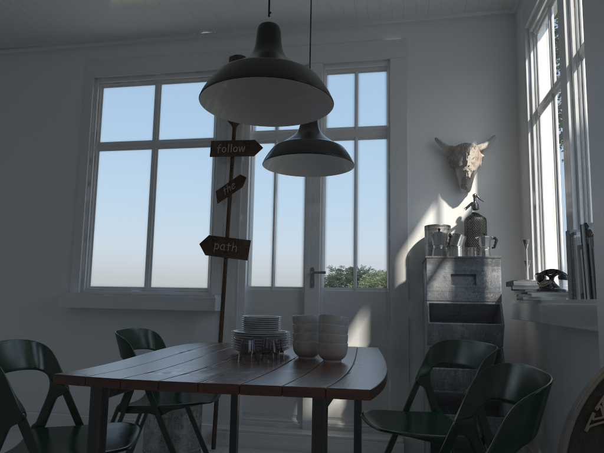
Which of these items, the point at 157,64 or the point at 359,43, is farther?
the point at 157,64

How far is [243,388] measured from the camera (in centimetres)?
165

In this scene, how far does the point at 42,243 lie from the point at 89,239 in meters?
0.47

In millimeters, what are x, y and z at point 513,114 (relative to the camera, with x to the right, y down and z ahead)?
(1752, -1005, 4333)

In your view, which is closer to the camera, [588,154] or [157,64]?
[588,154]

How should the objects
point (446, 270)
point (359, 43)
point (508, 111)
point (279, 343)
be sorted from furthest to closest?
point (279, 343) → point (359, 43) → point (508, 111) → point (446, 270)

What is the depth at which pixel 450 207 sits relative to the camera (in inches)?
171

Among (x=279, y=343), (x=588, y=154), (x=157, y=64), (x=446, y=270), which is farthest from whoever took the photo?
(x=279, y=343)

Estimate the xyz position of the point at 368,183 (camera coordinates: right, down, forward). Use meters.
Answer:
(0.58, -0.45, 4.55)

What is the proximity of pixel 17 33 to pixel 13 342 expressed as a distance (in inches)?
149

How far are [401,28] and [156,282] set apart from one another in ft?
10.4

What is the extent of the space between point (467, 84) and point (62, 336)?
14.0ft

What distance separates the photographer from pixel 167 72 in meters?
4.96

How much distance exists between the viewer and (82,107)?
510cm

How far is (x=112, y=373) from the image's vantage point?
1.89 meters

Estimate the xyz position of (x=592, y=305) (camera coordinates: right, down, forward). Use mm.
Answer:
(1229, 296, 2213)

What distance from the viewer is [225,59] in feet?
16.0

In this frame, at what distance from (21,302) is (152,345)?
2.10 m

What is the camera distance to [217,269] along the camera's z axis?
463 cm

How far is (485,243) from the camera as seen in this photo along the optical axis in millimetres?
3822

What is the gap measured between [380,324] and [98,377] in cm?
294

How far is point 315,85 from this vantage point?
2.32 meters

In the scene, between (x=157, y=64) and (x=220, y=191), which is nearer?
(x=220, y=191)
